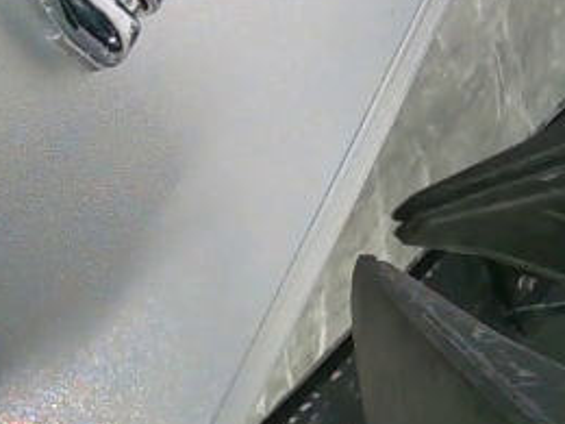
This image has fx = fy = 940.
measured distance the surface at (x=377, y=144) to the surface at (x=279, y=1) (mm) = 43
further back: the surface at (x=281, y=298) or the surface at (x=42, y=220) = surface at (x=281, y=298)
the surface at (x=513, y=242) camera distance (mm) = 276
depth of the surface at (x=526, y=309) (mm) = 539
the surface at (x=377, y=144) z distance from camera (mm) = 219
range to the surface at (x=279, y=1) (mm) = 197
